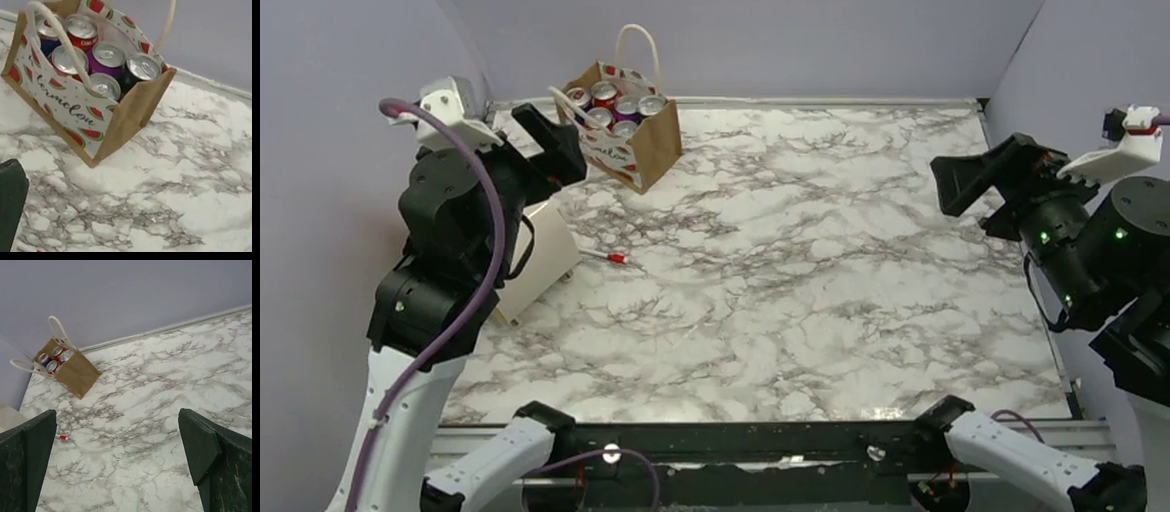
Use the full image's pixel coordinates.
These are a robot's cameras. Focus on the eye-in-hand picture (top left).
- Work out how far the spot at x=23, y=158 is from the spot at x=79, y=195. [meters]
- That's roughly 0.100 meters.
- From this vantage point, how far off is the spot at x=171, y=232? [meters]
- Maybe 0.628 meters.
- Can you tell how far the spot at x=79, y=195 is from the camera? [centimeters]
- It's roughly 61.4 centimeters from the lens.
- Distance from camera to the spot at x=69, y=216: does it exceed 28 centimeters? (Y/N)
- Y
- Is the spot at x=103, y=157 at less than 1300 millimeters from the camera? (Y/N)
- Y
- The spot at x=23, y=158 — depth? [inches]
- Estimated at 24.3 inches.
